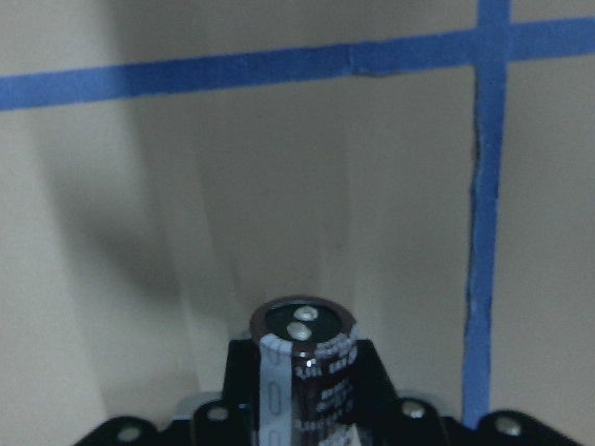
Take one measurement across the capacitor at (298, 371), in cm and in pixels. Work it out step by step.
Real span ≈ 2.5 cm
Edges: (260, 371), (350, 371)
Span in the image = 350 − 260 = 90 px
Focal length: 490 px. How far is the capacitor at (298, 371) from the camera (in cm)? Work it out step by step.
Distance = focal length × real span ÷ span in the image = 490 × 2.5 ÷ 90 = 13.6 cm
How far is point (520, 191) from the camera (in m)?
0.162
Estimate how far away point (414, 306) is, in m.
0.173
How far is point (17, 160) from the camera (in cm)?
15.3
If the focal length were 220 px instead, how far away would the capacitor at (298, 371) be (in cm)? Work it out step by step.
Distance = focal length × real span ÷ span in the image = 220 × 2.5 ÷ 90 = 6.1 cm
